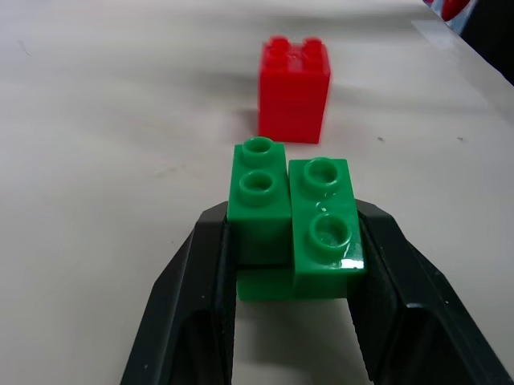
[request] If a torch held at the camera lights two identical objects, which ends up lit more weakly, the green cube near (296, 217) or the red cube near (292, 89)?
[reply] The red cube.
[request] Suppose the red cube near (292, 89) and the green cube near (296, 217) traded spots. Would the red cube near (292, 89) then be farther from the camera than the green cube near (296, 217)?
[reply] No.
